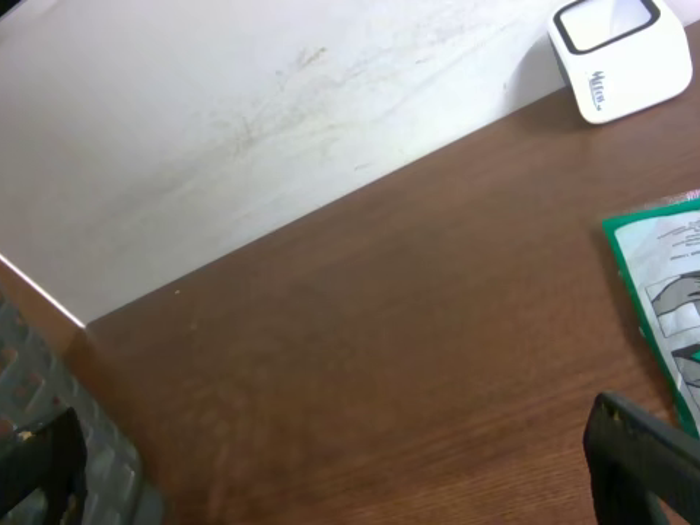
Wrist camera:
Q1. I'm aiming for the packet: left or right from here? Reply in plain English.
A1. Relative to my fingers, the packet is on my right.

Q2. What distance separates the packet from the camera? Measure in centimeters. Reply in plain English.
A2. The camera is separated from the packet by 26.4 cm.

